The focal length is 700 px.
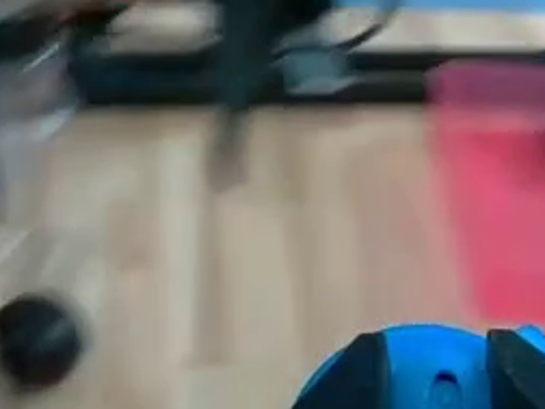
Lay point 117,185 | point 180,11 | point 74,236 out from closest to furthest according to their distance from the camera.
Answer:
point 74,236 < point 117,185 < point 180,11

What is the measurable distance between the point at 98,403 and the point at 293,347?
0.421ft

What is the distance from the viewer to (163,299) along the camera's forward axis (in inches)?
20.17

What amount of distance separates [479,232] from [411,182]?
0.13 m

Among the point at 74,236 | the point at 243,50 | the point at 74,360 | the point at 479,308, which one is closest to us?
the point at 243,50

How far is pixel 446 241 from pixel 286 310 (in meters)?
0.15

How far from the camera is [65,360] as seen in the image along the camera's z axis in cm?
44.7

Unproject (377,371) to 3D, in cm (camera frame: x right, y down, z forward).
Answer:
(1.4, 2.1, 8.8)

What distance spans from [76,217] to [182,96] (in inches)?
6.35

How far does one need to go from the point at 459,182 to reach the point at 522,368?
18.90 inches

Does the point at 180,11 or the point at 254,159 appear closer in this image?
the point at 254,159

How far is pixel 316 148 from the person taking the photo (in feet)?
2.10

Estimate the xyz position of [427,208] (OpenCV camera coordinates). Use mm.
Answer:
(132, 3, 589)

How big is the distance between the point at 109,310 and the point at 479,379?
0.44 meters

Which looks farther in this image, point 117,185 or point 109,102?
point 109,102

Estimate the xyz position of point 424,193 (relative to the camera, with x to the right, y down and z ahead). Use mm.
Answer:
(133, -10, 603)

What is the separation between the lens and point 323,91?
67.4 centimetres

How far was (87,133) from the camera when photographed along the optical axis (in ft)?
2.11

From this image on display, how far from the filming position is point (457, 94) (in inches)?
25.41

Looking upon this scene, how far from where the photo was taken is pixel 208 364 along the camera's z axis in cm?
47.3

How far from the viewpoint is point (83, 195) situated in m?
0.59

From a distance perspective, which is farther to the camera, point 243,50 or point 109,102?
point 109,102

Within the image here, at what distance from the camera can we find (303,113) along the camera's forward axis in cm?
67.8
